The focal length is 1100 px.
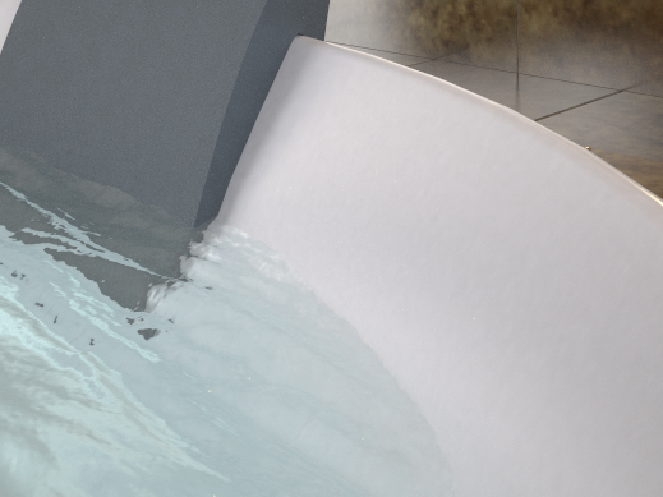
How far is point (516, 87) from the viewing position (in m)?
1.62

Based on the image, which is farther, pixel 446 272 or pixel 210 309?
pixel 210 309

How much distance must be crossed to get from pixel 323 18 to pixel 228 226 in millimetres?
186

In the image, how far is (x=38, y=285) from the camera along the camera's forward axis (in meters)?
0.72

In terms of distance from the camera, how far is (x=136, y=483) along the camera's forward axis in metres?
0.52

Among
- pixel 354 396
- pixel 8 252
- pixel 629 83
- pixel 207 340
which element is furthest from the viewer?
pixel 629 83

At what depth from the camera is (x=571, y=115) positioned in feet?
4.80

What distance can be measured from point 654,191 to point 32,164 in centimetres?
51

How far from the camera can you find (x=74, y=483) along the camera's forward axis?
20.8 inches

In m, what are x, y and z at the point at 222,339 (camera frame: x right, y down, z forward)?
(-0.06, 0.05, 0.66)

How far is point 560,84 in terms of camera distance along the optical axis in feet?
5.35

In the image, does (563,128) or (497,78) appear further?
(497,78)

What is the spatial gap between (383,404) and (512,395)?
88 millimetres

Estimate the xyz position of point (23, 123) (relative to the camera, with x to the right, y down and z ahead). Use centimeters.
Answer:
(-28, -11, 100)

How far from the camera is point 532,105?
1.52 metres

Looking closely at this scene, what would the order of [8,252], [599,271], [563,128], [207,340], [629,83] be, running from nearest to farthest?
[599,271] < [207,340] < [8,252] < [563,128] < [629,83]

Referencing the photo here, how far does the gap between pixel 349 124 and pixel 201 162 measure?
133 mm

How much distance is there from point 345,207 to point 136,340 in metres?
0.15

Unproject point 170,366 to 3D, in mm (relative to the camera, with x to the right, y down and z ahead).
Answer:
(-87, 61, 632)

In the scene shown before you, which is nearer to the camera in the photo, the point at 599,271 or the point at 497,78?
the point at 599,271

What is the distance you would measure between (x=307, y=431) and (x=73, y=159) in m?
0.46

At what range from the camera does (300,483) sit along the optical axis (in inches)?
20.8

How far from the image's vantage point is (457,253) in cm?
60
